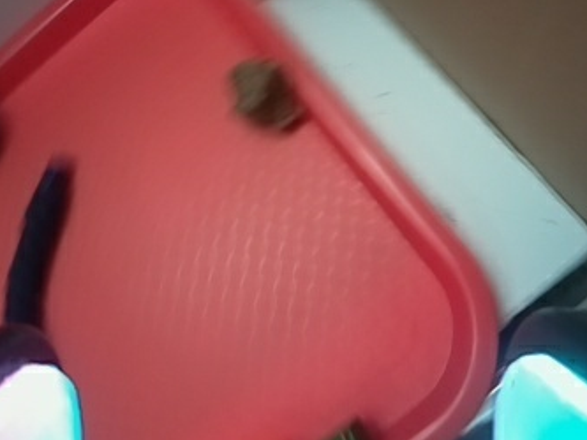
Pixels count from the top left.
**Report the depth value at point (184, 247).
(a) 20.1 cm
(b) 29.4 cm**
b

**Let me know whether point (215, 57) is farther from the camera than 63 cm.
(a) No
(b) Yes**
a

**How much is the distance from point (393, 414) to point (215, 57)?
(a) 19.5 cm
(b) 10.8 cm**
a

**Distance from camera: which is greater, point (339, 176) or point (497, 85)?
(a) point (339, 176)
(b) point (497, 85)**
a

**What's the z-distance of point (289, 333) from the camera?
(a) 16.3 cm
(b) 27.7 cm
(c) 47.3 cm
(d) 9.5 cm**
b

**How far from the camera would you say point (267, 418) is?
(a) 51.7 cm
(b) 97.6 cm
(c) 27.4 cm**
c

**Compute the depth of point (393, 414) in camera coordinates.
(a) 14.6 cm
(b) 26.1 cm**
b

